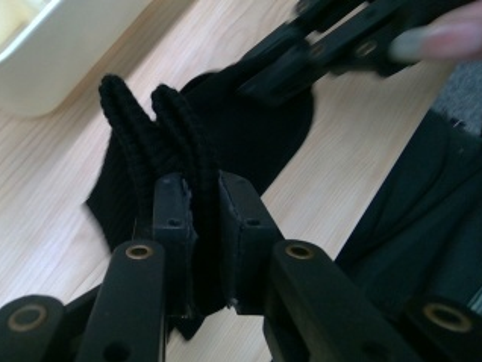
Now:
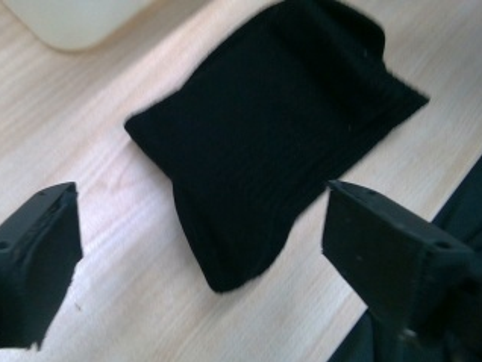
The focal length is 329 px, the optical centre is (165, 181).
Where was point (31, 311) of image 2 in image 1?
on the gripper
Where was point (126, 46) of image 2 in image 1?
[84, 103]
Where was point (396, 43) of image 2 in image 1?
hidden
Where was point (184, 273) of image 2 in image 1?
hidden
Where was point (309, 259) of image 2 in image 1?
hidden
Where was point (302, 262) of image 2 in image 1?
hidden
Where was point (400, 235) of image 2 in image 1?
on the gripper
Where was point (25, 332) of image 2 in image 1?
on the gripper
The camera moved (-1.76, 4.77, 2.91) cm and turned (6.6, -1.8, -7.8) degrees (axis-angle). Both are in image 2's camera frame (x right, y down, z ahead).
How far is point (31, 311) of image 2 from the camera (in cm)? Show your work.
In image 1: it moves with the camera, so can't triangulate
Depth by eye ≈ 6.7 cm
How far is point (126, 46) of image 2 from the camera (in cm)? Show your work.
In image 1: (84, 103)
Lens distortion: small
Corrected for the turn = (84, 103) rotated by (-6.6, 1.8, 7.8) degrees = (105, 133)
Parallax in y = 133 - 46 = 87 px
Pixels from centre = 133 - 181 = -48 px
Depth = (focal length · move down - pixels from centre · move ahead) / parallax = (329 · 4.77 - (-48) · 2.91) / 87 = (1569.33 - (-139.68)) / 87 = 1709.01 / 87 = 19.6 cm
